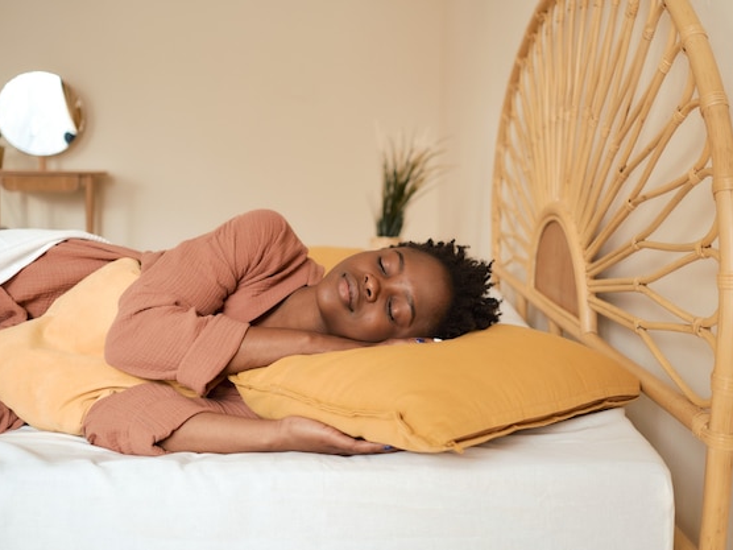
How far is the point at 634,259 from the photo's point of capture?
58.9 inches

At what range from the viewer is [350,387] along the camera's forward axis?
1069 mm

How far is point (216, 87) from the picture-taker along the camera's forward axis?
457cm

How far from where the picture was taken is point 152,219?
4.62 meters

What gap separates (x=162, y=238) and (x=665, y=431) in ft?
12.5

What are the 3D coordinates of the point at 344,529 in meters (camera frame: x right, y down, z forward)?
(-0.03, 0.34, 0.96)

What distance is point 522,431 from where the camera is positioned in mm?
1170

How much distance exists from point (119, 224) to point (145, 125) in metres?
0.65

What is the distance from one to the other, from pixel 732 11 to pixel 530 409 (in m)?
0.71

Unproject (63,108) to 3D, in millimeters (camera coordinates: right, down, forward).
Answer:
(-1850, -1016, 4422)

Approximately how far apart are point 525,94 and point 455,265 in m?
0.94

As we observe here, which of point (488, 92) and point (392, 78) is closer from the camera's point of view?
point (488, 92)

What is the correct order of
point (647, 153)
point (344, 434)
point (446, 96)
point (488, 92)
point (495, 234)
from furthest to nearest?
point (446, 96) > point (488, 92) > point (495, 234) > point (647, 153) > point (344, 434)

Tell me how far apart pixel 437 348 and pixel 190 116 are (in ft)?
12.4

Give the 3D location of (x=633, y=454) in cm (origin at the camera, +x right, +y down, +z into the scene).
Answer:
(38, 26, 104)

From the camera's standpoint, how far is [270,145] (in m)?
4.62

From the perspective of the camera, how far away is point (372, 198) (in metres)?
4.68

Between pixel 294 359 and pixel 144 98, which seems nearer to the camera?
pixel 294 359

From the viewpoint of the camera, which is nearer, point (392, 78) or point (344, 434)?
point (344, 434)

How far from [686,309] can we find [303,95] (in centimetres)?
368

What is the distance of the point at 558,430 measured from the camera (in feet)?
3.84

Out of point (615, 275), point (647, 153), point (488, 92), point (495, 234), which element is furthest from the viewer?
point (488, 92)

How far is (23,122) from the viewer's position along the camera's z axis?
4.40m
